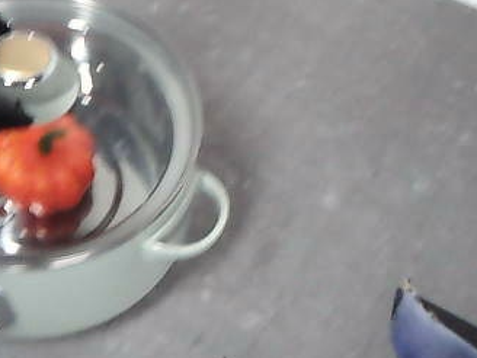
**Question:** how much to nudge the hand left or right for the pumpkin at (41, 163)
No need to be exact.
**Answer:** 9 cm left.

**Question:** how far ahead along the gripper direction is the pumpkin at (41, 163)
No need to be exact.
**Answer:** 32 cm.

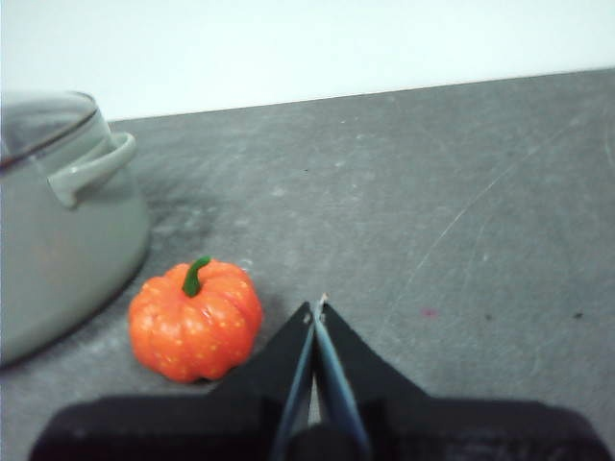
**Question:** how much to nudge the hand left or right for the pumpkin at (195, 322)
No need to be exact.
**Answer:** 7 cm left.

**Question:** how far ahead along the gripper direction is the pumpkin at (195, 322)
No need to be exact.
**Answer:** 10 cm.

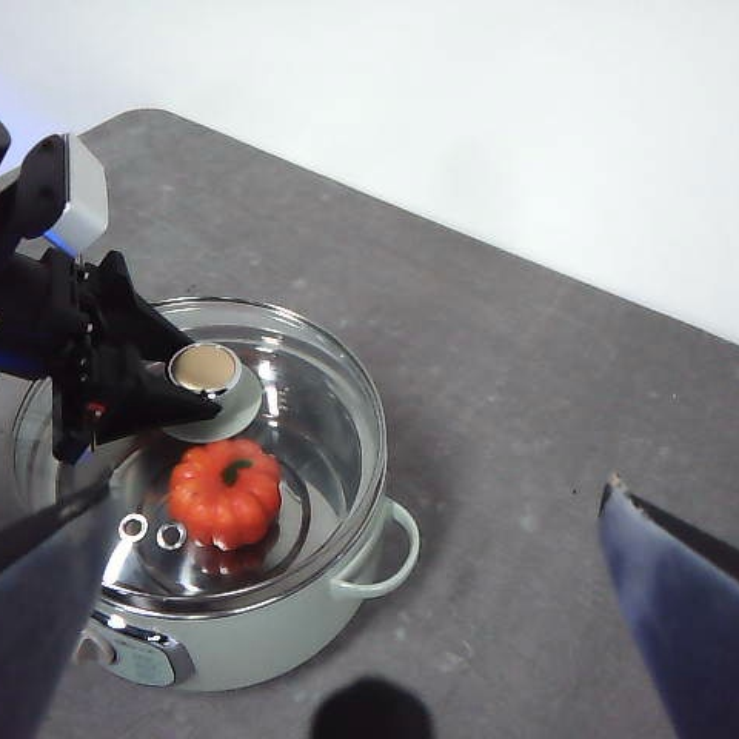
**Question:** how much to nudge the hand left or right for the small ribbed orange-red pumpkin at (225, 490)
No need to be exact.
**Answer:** 9 cm left.

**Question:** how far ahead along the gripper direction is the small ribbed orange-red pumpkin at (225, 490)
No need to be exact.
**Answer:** 30 cm.

